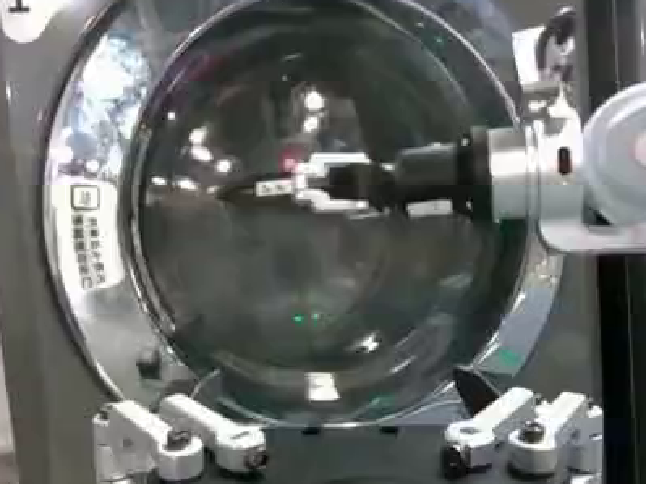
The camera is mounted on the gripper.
**Tell me which of the door seen at (285, 324) and pixel (23, 305) is more distant from the lens.
1. the door seen at (285, 324)
2. pixel (23, 305)**
1

**Who is nearer to the camera, pixel (114, 16) or pixel (366, 389)?
1. pixel (114, 16)
2. pixel (366, 389)**
1

**Which is the closer of the two, pixel (543, 75) or pixel (59, 2)?
1. pixel (543, 75)
2. pixel (59, 2)**
1

